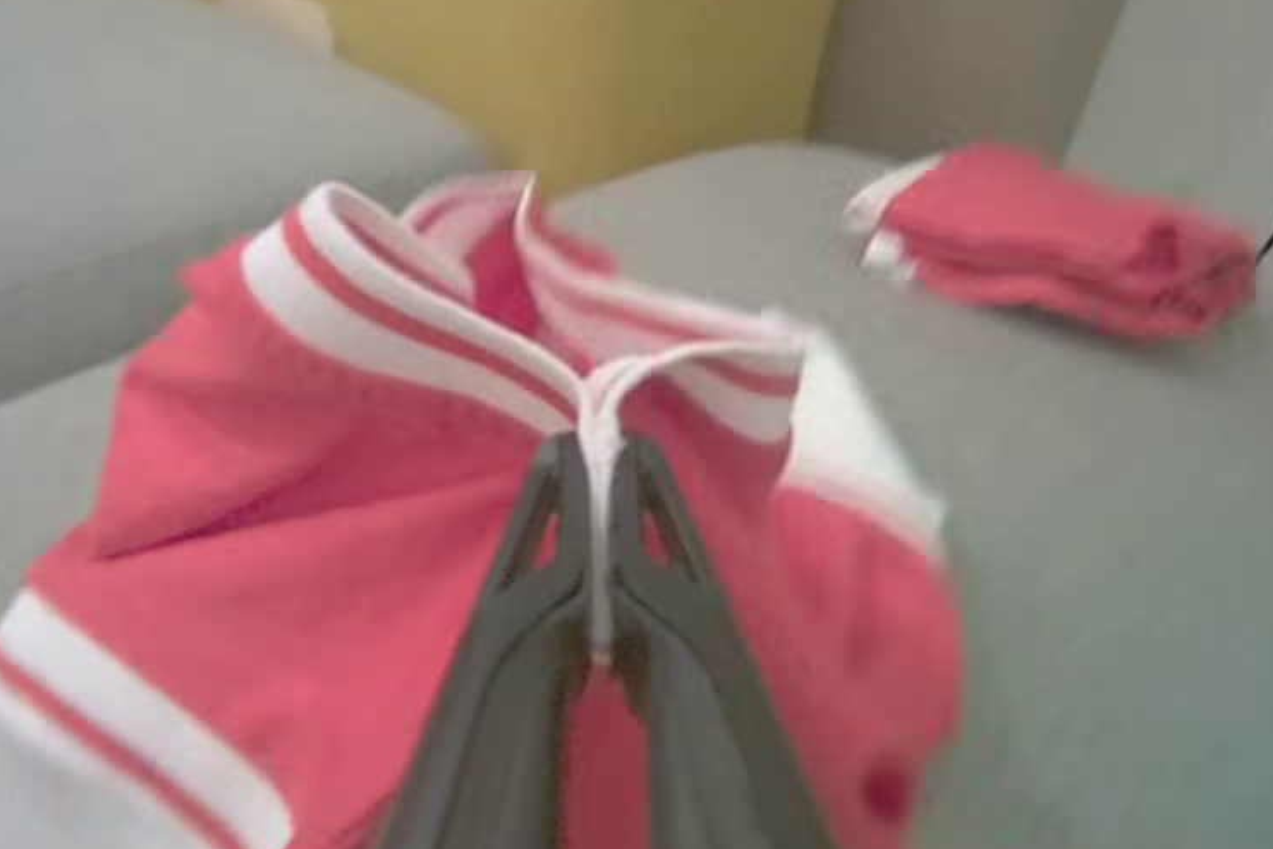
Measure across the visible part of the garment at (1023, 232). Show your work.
True size ~ 19.3 cm
Opposite edges: (861, 192), (1253, 290)
Apparent size = sqrt((1253 - 861)**2 + (290 - 192)**2) = 404 px
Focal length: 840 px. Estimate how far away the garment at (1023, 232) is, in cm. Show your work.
Distance from the camera = focal length * true size / apparent size = 840 * 19.3 / 404 = 40.1 cm
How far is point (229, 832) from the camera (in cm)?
14.6
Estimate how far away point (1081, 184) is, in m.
0.430
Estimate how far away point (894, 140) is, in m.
0.799
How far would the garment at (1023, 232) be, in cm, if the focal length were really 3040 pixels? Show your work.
Distance from the camera = focal length * true size / apparent size = 3040 * 19.3 / 404 = 145.2 cm
